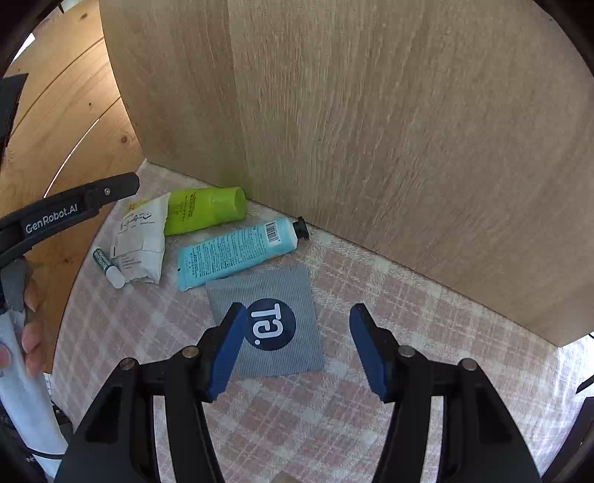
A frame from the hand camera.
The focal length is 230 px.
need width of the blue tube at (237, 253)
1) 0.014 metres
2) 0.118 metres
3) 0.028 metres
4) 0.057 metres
3
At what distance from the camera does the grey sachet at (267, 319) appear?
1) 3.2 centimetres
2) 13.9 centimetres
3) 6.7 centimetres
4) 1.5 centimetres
2
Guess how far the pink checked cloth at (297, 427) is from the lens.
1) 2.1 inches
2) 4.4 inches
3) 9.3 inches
2
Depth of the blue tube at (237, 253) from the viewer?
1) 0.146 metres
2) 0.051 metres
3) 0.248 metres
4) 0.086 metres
1
